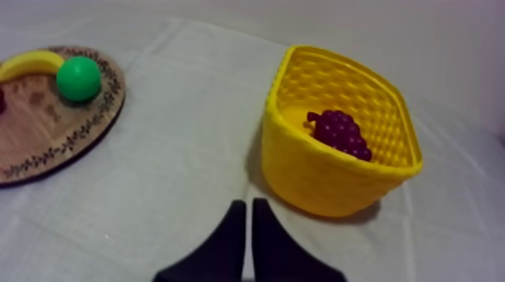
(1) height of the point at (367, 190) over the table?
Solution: ~2.9 inches
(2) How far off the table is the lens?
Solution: ~10.4 inches
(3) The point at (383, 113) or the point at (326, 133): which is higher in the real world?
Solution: the point at (383, 113)
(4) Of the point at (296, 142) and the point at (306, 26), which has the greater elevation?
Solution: the point at (296, 142)
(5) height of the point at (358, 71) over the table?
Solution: ~3.7 inches
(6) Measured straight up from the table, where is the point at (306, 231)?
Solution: ~0.0 inches
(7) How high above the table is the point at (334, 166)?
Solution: ~3.7 inches
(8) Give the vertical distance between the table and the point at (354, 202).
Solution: ~1.9 inches
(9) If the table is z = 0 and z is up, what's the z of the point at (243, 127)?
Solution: ~0.0 inches
